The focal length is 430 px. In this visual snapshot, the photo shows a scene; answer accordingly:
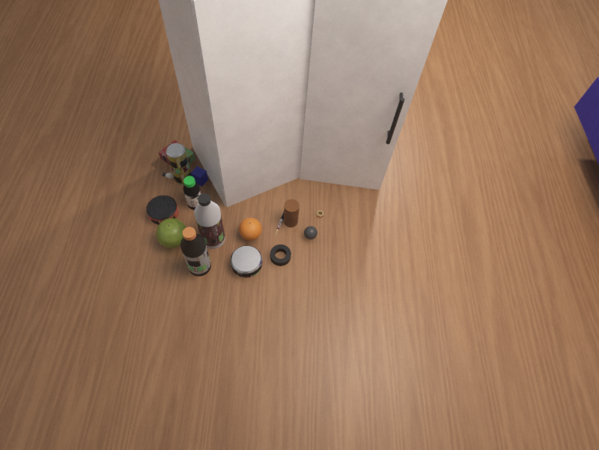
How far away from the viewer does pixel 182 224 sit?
1.172 meters

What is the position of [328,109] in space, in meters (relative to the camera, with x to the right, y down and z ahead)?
(0.073, -0.293, 1.091)

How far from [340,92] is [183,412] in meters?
0.833

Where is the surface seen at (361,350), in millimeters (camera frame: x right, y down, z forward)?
(155, 314, 1081)

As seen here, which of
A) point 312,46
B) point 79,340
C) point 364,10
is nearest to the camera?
point 364,10

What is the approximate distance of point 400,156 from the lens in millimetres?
1423

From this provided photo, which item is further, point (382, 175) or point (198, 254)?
point (382, 175)

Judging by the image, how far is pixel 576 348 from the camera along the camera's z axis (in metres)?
1.114

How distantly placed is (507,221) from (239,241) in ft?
2.653

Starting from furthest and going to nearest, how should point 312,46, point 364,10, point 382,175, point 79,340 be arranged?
point 382,175
point 79,340
point 312,46
point 364,10

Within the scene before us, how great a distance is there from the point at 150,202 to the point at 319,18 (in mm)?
686

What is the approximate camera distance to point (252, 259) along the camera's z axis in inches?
45.55

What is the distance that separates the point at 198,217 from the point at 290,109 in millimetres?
357

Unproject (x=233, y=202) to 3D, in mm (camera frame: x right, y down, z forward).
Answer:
(-196, -68, 1277)

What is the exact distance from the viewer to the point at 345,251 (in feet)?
4.020

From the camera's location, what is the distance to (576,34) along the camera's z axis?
6.009 feet

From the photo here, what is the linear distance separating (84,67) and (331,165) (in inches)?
39.32

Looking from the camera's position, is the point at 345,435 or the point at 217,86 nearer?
the point at 217,86

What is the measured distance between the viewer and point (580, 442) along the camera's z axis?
996 mm

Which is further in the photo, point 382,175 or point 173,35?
point 382,175

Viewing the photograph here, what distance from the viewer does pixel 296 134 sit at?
117.7 centimetres

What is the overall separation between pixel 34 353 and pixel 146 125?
2.503ft

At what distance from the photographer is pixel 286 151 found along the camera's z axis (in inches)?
47.82
